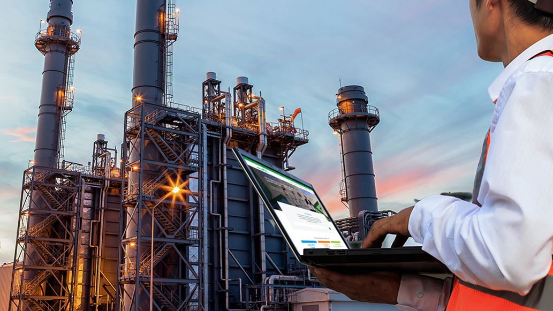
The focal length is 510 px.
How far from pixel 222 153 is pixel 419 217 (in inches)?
1328

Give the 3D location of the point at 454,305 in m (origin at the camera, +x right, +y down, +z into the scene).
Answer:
(0.48, 0.41, 1.36)

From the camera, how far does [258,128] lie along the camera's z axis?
120ft

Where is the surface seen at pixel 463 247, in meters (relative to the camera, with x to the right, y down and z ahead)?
(0.44, 0.22, 1.18)

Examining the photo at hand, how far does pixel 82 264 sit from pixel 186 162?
1434 cm

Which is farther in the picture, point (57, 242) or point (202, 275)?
point (57, 242)

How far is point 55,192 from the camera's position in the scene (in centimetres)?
3786

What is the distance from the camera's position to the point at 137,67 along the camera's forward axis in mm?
31762

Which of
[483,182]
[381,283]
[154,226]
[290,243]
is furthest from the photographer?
[154,226]

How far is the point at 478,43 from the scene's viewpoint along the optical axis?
5.75 feet

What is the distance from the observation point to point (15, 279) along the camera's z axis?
36897 mm

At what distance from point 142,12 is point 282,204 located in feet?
108

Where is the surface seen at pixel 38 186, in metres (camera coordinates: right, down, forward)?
(-16.98, 2.18, 36.59)

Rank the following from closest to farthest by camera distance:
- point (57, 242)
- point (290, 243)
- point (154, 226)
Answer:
point (290, 243)
point (154, 226)
point (57, 242)

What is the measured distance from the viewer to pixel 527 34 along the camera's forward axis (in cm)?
155

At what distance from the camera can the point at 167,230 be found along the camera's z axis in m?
29.4

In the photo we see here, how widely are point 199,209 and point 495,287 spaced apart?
29.2 meters

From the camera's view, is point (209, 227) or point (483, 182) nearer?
point (483, 182)

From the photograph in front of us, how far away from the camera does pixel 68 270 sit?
119 ft

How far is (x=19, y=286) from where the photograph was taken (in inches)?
1379

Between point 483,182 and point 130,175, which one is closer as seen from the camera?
point 483,182

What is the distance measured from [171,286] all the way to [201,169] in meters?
6.83

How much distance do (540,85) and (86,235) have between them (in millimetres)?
41722
